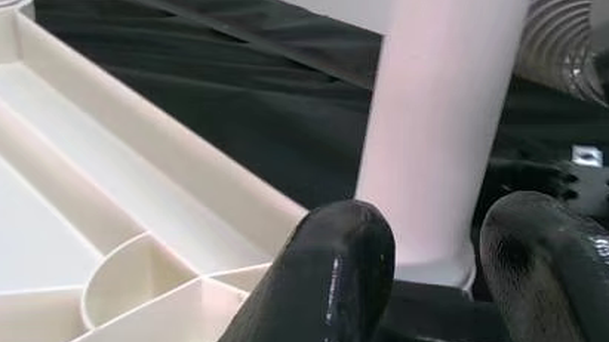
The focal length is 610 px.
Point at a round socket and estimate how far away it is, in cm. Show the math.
Location: (141, 280)
Edge pixels: (83, 299), (170, 255)
Size in pixels = sqrt((170 - 83)^2 + (299 - 255)^2) = 97 px
Physical size: about 3.1 cm
Depth = focal length * physical size / size in pixels = 610 * 3.1 / 97 = 19.5 cm
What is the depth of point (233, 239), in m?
0.248
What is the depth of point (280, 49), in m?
0.441
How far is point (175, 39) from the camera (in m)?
0.419
